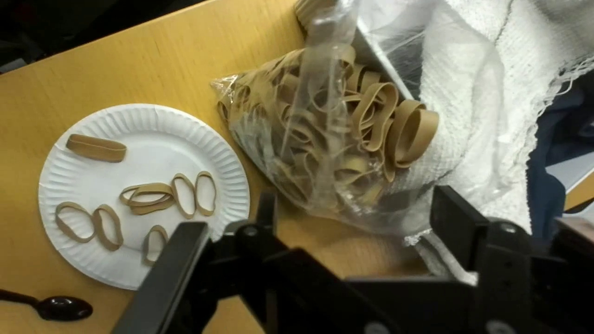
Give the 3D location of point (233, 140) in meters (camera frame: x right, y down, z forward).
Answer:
(-0.075, -0.031, 0.404)

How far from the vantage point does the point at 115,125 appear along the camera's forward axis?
36.9 cm

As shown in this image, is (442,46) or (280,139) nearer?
(280,139)

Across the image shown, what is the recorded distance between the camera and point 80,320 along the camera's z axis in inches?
16.59

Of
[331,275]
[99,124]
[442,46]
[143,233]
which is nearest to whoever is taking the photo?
[331,275]

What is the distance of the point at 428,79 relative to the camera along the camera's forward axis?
0.313 metres

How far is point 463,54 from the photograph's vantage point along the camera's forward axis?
32.5cm

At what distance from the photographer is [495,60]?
33.6 cm

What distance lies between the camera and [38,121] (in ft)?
1.174

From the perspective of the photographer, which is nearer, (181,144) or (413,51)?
(413,51)

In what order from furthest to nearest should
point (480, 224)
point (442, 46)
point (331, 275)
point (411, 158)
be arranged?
point (442, 46) > point (411, 158) > point (480, 224) > point (331, 275)

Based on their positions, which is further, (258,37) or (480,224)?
(258,37)

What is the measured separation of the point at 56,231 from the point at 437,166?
0.405 meters

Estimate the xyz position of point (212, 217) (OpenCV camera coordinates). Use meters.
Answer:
(-0.104, 0.062, 0.420)

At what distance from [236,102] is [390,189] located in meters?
0.169

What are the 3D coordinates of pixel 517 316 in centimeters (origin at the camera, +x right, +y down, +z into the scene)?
(4.7, 3.2, 7.3)

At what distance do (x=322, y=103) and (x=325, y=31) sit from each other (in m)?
0.049

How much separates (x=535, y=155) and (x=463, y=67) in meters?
0.168

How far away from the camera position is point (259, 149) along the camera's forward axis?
0.309 metres

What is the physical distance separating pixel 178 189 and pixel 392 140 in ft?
0.855

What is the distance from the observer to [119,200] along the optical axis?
0.393m

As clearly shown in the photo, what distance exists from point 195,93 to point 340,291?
34.4 centimetres

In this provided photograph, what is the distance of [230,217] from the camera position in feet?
1.381
